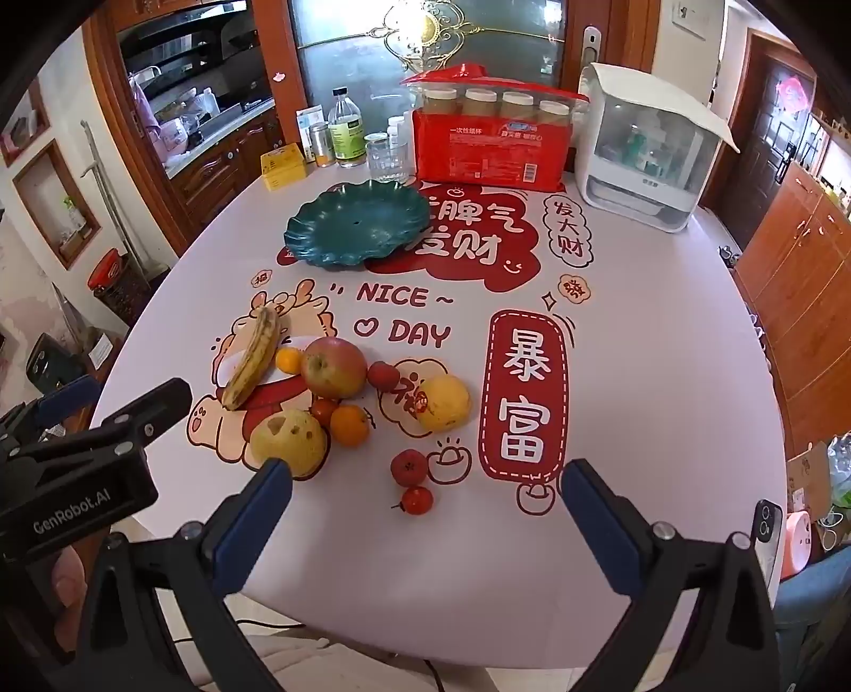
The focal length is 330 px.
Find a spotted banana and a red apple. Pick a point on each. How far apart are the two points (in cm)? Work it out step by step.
Spotted banana: at (251, 357), depth ~ 34.0 cm
Red apple: at (334, 368), depth ~ 30.3 cm
Gap in the image plane ~ 11.6 cm
Depth gap = 34.0 - 30.3 = 3.7 cm
Distance = sqrt(gap in the image plane**2 + depth gap**2) = sqrt(11.6**2 + 3.7**2) = 12.2 cm
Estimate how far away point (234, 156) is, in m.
1.239
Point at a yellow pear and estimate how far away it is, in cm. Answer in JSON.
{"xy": [289, 441], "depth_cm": 26.5}
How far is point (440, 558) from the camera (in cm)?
26.2
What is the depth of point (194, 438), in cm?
32.5
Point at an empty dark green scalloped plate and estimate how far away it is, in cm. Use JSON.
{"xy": [359, 221], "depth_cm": 50.1}
